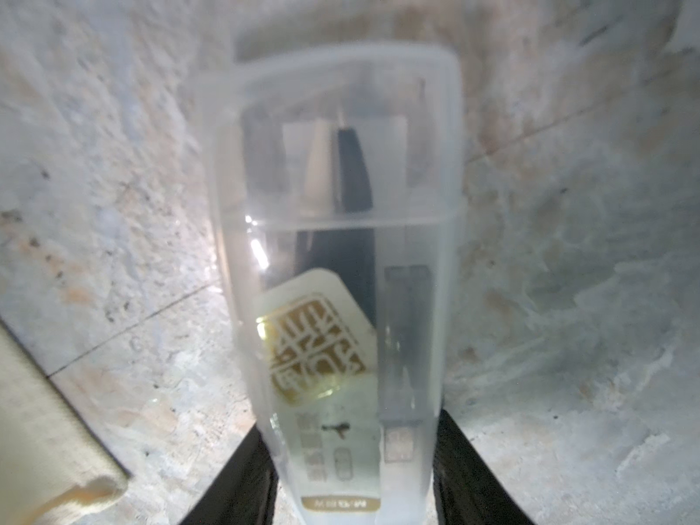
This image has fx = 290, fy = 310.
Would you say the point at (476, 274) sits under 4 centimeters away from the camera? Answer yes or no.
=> No.
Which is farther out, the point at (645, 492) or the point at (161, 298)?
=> The point at (645, 492).
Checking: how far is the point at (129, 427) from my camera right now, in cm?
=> 9.7 centimeters.
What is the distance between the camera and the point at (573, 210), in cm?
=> 6.7 centimeters.
